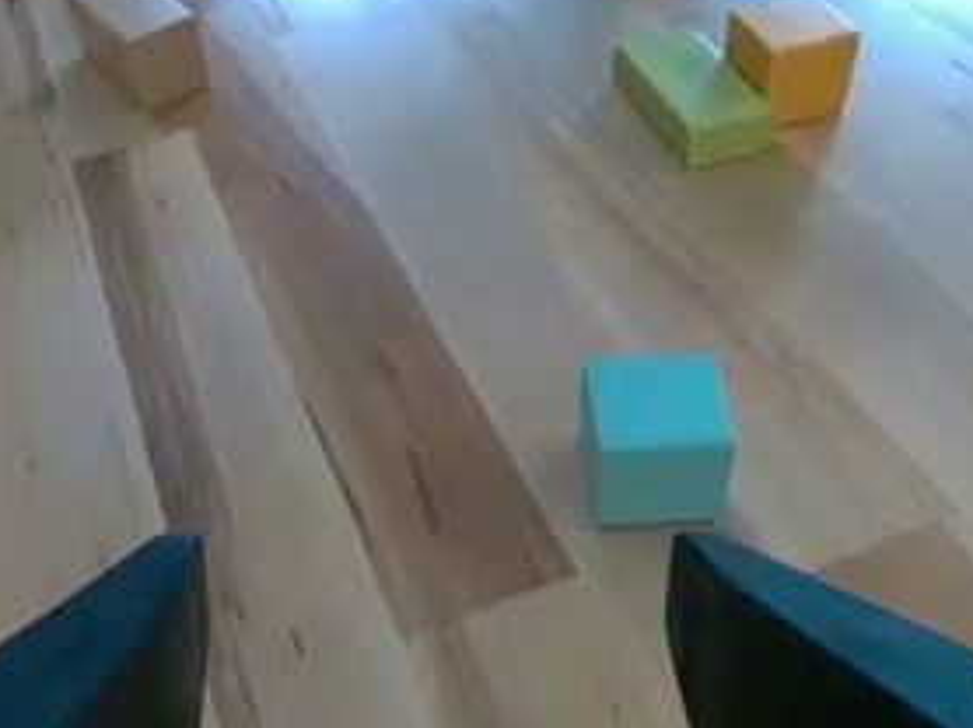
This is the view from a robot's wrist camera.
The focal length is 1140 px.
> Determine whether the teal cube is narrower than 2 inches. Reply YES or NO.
YES
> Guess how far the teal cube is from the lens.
9.8 inches
